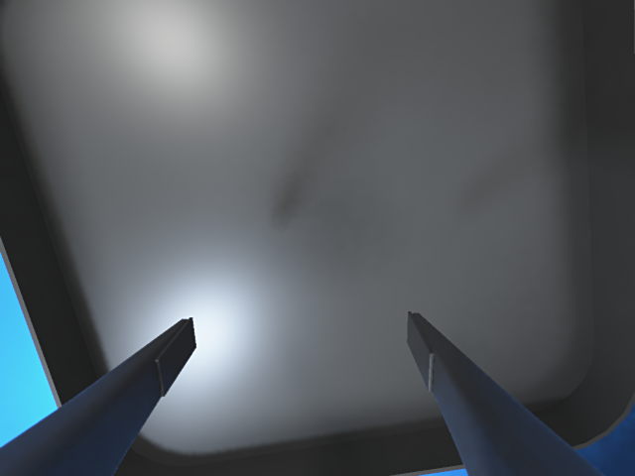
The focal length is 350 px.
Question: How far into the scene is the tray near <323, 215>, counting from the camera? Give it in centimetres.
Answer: Estimated at 17.9 cm.

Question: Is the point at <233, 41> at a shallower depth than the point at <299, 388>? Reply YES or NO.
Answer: YES.

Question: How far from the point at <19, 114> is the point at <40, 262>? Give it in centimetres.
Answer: Close to 7.3 cm.

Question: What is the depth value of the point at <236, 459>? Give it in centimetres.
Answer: About 20.6 cm from the camera.

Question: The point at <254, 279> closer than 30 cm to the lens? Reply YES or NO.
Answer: YES.

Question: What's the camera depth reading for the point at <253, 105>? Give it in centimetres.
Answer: Close to 16.9 cm.

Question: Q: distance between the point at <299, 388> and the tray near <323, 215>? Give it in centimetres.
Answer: Estimated: 10.0 cm.

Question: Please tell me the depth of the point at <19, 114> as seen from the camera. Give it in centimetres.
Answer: Roughly 17.1 cm from the viewpoint.

